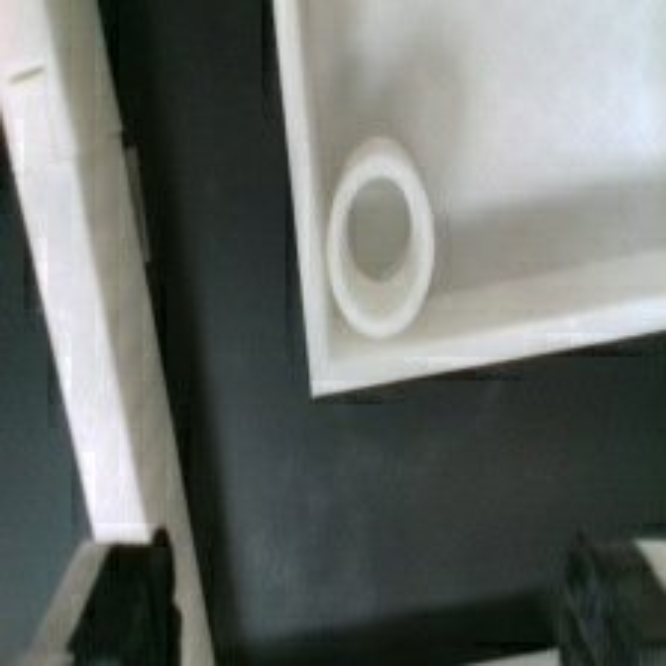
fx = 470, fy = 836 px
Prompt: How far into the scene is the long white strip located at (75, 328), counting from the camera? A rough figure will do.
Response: Looks like 16 cm.

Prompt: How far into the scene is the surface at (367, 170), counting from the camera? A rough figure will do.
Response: Looks like 14 cm.

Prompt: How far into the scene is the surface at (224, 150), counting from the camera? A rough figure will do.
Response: Looks like 17 cm.

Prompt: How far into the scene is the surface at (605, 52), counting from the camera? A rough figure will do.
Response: Looks like 16 cm.

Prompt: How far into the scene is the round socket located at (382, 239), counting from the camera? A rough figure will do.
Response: Looks like 17 cm.

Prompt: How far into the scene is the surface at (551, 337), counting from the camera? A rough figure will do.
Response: Looks like 14 cm.

